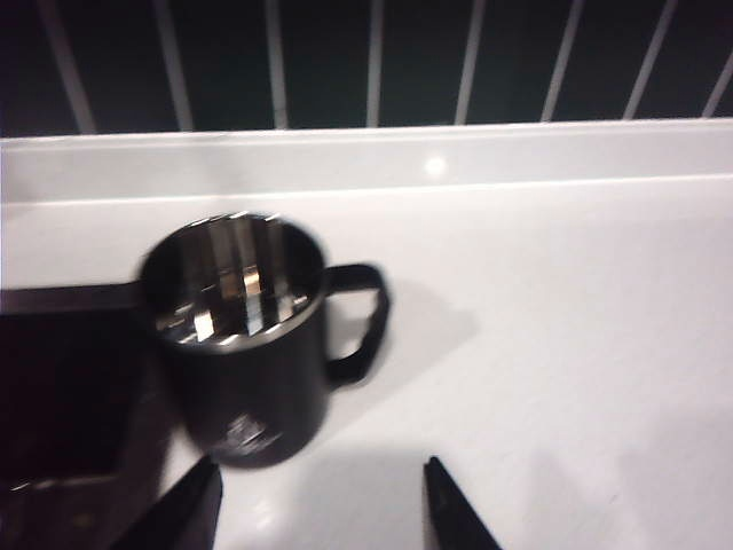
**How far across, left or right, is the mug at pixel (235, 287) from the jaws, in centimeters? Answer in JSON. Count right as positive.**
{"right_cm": -7}

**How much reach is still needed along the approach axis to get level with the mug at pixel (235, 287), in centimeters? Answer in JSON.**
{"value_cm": 17}

